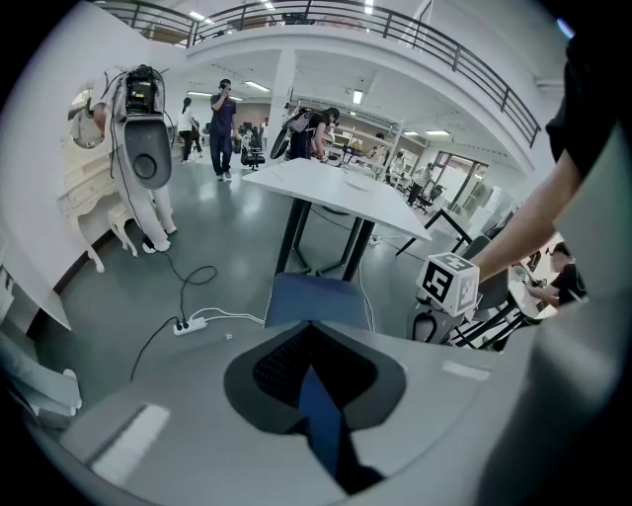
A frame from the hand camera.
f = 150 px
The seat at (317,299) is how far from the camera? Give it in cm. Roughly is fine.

about 56cm

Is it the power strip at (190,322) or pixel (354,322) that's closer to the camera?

pixel (354,322)

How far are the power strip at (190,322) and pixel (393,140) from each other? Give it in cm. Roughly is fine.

about 346cm

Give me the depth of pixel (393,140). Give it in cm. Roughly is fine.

about 207cm

